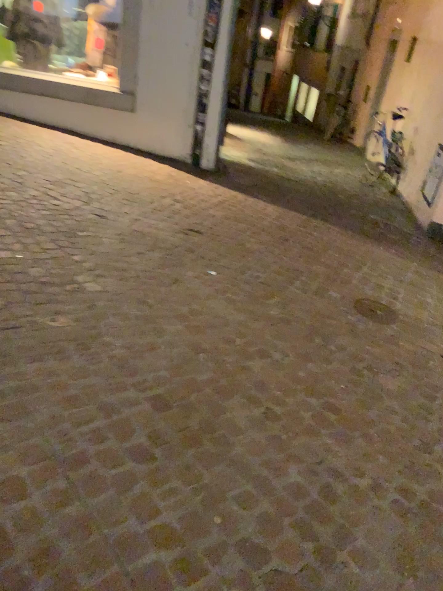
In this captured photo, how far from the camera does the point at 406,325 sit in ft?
10.5

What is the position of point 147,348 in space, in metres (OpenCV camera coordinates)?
(-0.34, 0.28, 2.29)

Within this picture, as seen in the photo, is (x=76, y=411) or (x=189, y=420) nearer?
(x=76, y=411)

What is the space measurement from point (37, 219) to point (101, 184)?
1.05m

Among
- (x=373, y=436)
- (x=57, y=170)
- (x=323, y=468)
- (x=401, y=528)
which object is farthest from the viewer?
(x=57, y=170)

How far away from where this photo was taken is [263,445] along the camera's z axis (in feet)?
6.24

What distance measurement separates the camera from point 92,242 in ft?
10.6

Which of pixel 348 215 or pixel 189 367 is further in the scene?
pixel 348 215

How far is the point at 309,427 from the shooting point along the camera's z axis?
81.7 inches

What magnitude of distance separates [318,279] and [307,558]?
2.27 metres

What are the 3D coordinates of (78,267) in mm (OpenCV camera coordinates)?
(-827, -124, 2854)

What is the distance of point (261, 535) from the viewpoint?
1528mm

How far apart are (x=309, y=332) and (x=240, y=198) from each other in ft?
7.21

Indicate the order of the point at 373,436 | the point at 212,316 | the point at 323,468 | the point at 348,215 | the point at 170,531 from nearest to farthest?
1. the point at 170,531
2. the point at 323,468
3. the point at 373,436
4. the point at 212,316
5. the point at 348,215

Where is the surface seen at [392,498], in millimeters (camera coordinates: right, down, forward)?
(635, 776, 1817)

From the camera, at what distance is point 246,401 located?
212 cm

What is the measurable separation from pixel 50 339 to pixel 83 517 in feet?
3.06

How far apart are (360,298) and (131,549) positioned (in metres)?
2.47

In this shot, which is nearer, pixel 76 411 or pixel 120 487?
pixel 120 487

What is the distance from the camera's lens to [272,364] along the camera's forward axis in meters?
2.43

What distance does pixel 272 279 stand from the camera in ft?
11.0

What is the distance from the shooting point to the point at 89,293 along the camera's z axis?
2.62 meters

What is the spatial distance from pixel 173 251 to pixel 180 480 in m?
1.98
